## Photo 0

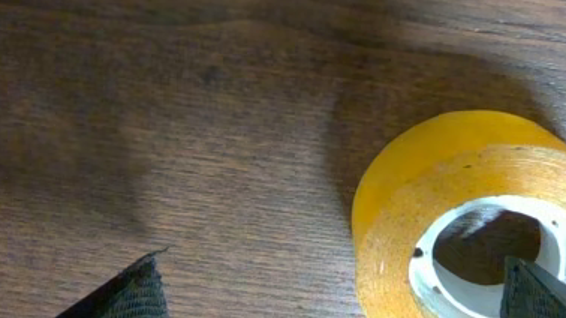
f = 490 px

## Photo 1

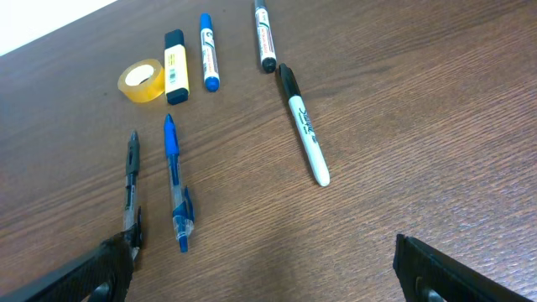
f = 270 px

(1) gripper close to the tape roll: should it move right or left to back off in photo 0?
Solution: left
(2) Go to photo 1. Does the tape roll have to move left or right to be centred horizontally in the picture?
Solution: right
